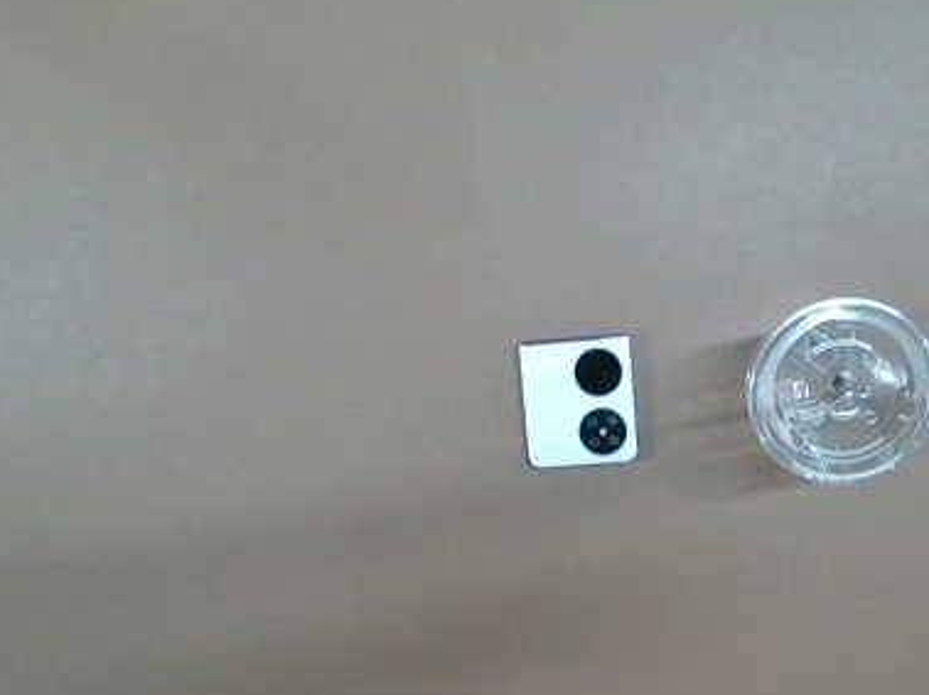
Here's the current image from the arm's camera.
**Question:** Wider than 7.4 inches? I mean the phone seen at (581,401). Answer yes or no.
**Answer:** No

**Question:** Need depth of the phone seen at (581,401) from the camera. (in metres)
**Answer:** 0.645 metres

